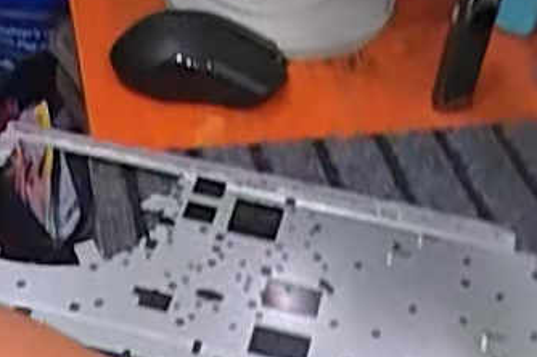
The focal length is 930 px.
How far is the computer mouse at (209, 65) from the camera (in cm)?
55.2
